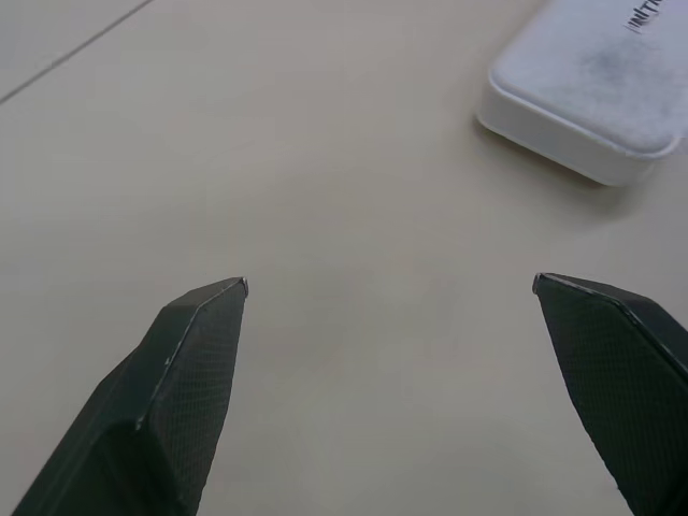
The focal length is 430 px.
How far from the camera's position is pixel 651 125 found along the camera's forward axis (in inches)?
6.59

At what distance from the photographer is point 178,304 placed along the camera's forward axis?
0.075 meters

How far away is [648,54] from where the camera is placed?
0.598 ft

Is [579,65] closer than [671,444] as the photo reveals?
No

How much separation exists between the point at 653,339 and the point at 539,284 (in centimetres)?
3.5

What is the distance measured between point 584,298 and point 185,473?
7.6 cm

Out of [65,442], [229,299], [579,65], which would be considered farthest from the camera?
[579,65]

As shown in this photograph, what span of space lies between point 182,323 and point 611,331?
7.3 cm

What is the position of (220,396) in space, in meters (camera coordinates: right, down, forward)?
(-0.024, 0.026, 0.081)

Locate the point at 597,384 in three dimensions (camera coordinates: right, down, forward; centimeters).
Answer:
(4.6, 2.3, 7.6)

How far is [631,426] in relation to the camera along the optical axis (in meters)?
0.067

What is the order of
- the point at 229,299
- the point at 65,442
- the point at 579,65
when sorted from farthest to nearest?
the point at 579,65 > the point at 229,299 > the point at 65,442

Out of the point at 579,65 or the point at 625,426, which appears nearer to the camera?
the point at 625,426

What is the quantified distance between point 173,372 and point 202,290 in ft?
0.094

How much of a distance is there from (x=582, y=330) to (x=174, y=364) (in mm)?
74

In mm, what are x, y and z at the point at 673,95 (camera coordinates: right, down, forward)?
(137, -68, 173)

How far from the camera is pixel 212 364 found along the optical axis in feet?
0.250

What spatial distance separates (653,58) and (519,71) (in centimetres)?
5.8

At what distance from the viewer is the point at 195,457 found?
6.7 cm

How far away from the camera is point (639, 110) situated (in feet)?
0.559

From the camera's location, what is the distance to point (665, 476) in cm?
6.0

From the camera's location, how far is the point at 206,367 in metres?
0.074
